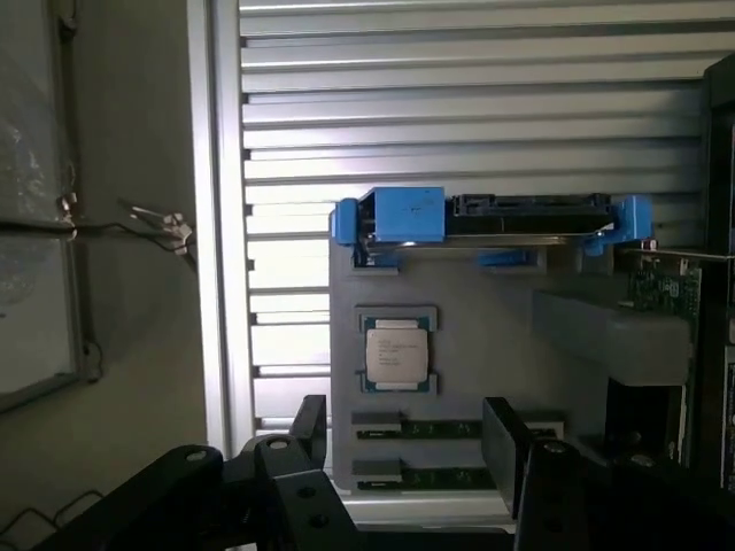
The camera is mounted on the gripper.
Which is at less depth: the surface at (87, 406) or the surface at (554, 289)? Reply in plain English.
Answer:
The surface at (554, 289), by the look of it.
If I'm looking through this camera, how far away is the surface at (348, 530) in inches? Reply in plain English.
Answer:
About 2.7 in from the camera.
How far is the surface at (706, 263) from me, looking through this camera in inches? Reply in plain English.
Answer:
About 12.2 in from the camera.
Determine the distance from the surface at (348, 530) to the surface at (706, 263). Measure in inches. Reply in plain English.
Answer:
I'd say 13.5 in.
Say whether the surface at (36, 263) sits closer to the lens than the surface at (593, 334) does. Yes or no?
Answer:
No.
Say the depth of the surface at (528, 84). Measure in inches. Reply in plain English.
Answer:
Looks like 12.6 in.
